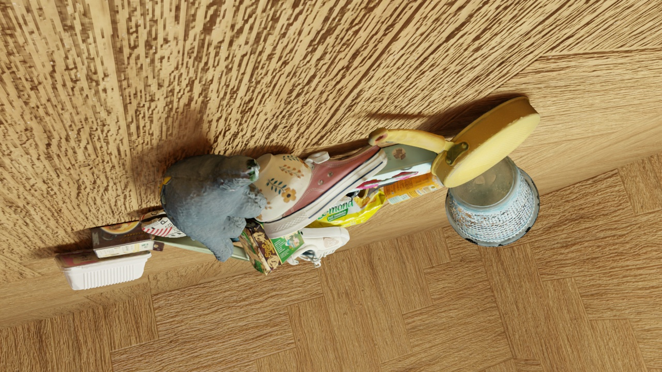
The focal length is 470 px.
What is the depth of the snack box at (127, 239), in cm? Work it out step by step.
Edges: (93, 250), (162, 242)
True size ≈ 13.8 cm
Apparent size = √((162 - 93)² + (250 - 242)²) = 69 px
Depth = focal length × true size / apparent size = 470 × 13.8 / 69 = 94.0 cm
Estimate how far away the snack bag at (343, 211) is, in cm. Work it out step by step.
Edges: (309, 224), (384, 203)
True size ≈ 20.6 cm
Apparent size = √((384 - 309)² + (224 - 203)²) = 78 px
Depth = focal length × true size / apparent size = 470 × 20.6 / 78 = 124.1 cm
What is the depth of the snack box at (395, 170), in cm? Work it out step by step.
Edges: (352, 189), (430, 166)
True size ≈ 15.2 cm
Apparent size = √((430 - 352)² + (189 - 166)²) = 81 px
Depth = focal length × true size / apparent size = 470 × 15.2 / 81 = 88.2 cm
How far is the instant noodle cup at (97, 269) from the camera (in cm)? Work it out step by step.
Edges: (60, 268), (151, 254)
True size ≈ 19.6 cm
Apparent size = √((151 - 60)² + (268 - 254)²) = 92 px
Depth = focal length × true size / apparent size = 470 × 19.6 / 92 = 100.1 cm
